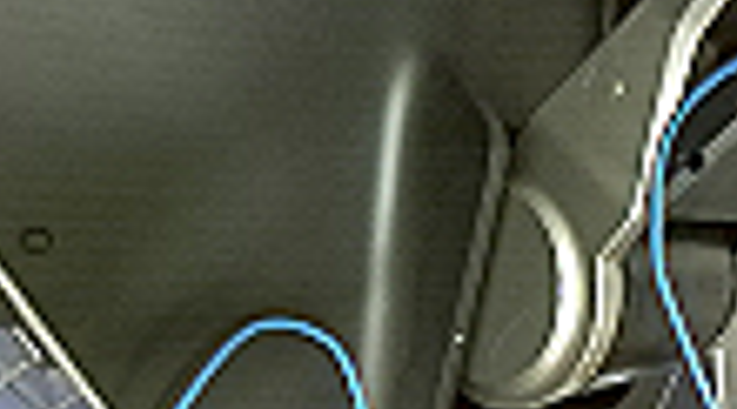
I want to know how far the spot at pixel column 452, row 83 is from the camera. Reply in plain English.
About 0.303 metres from the camera.

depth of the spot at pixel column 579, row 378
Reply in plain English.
Somewhere near 0.272 metres.

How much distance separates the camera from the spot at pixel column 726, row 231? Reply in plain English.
Roughly 0.328 metres.

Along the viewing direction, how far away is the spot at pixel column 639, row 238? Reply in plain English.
Somewhere near 0.258 metres.

